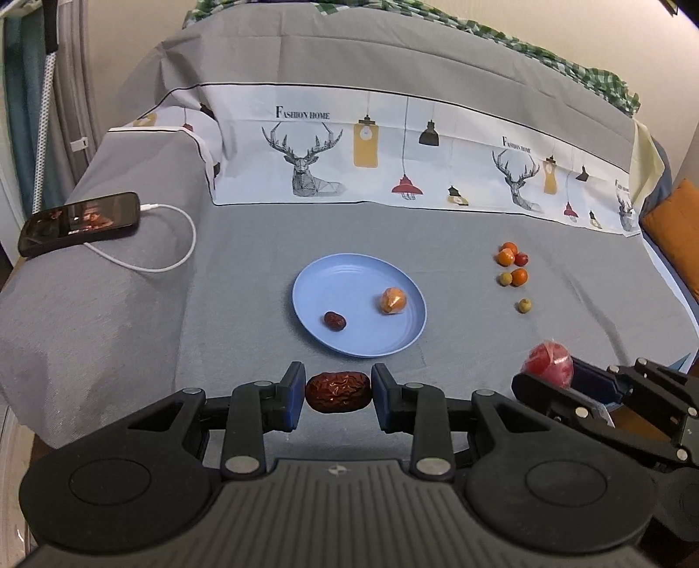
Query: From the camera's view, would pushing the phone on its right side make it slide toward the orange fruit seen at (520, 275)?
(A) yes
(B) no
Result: B
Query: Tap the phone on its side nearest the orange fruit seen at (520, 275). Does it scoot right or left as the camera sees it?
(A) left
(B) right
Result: A
